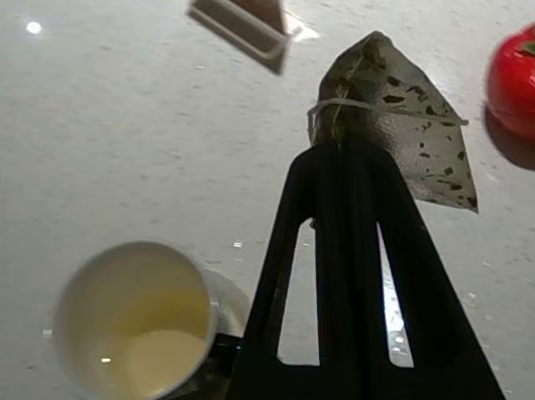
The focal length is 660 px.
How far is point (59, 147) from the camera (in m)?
0.482
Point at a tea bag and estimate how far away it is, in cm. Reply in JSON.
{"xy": [394, 121], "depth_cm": 14.2}
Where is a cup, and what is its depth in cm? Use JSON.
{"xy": [133, 336], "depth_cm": 36.8}
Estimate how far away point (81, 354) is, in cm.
34.2
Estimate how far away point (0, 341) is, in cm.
41.6
